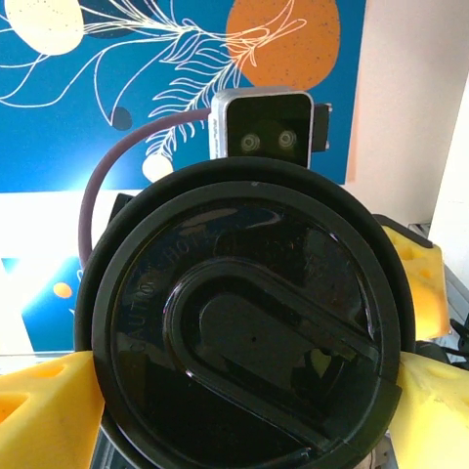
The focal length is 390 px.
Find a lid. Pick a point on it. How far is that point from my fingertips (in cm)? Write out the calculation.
Where the fingertips would meet: at (245, 371), depth ~ 9.4 cm
Lid: at (246, 327), depth ~ 8.7 cm
Ahead = object depth - fingertip depth = 8.7 - 9.4 = -0.7 cm
Right of the fingertips ~ 0.0 cm
Down from the fingertips ~ -1.2 cm
Total distance = sqrt(ahead**2 + right**2 + down**2) = sqrt((-0.7)**2 + 0.0**2 + (-1.2)**2) = 1.4 cm
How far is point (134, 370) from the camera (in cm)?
8.9
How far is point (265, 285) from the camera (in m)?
0.087
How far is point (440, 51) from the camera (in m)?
0.542
